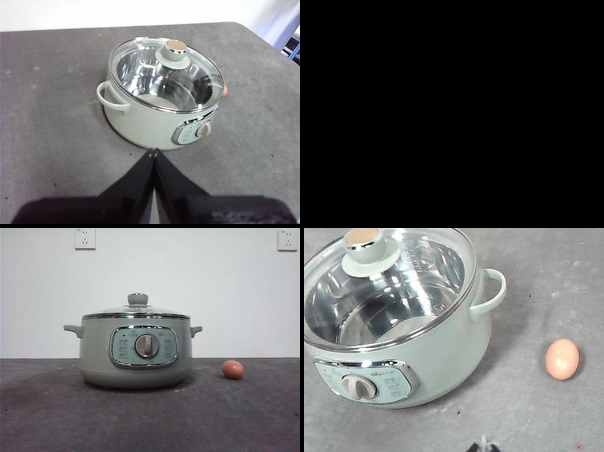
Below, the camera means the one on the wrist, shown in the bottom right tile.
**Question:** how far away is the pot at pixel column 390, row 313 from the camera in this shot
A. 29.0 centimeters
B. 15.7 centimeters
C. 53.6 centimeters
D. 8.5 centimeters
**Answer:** C. 53.6 centimeters

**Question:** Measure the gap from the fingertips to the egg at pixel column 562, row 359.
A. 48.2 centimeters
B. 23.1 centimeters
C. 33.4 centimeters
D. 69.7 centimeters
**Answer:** C. 33.4 centimeters

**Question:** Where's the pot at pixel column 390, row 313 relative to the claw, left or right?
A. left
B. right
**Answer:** A. left

